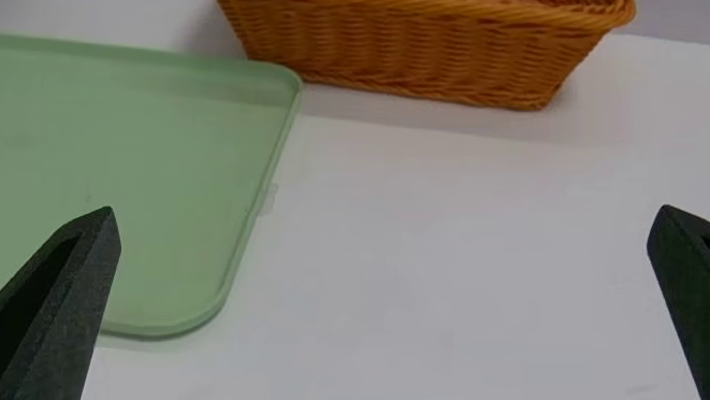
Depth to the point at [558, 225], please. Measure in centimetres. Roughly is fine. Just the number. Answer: 42
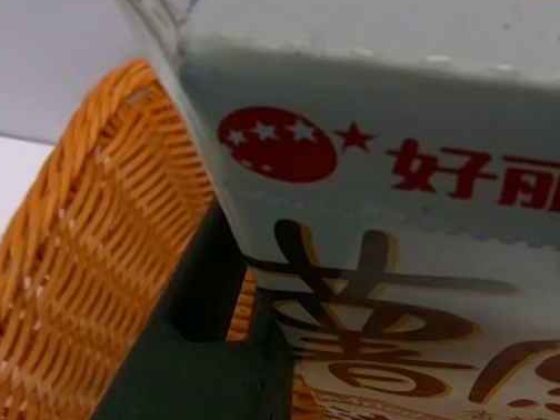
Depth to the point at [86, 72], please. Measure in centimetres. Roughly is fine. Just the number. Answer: 33
